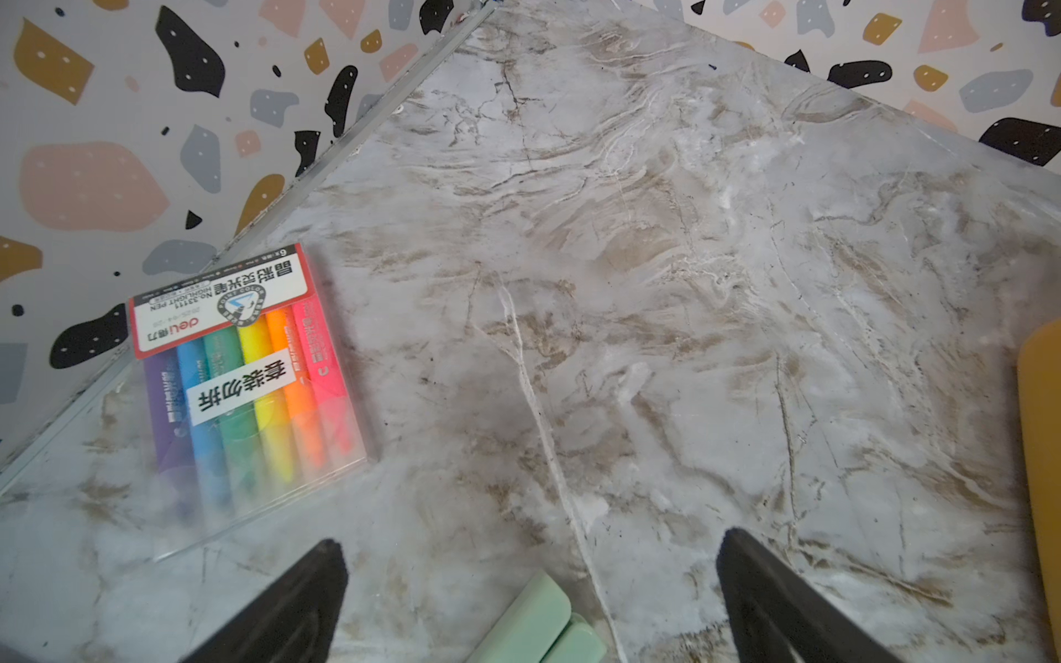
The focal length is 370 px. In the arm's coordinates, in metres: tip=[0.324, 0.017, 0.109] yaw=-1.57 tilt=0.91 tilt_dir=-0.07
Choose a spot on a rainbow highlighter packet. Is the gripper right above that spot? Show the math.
Rainbow highlighter packet: at (252, 433)
Going straight down, the gripper lands at: (507, 543)
Gap right in the picture ≈ -0.129 m
Gap up in the picture ≈ 0.048 m
Picture right, in the arm's axes = (cos(yaw), sin(yaw)) = (cos(-1.57), sin(-1.57)) = (0.001, -1.000)
Picture up, in the arm's axes = (-sin(yaw), cos(yaw)) = (1.000, 0.001)
Move = gap right * picture right + gap up * picture up = -0.129 * (0.001, -1.000) + 0.048 * (1.000, 0.001) = (0.048, 0.129) m
Goal = tip + move = (0.324, 0.017) + (0.048, 0.129) = (0.372, 0.146) m
Distance to move = sqrt(0.048^2 + 0.129^2) = 0.138 m
Lined up (within 0.02 m)? 0.138 >= 0.02, so no
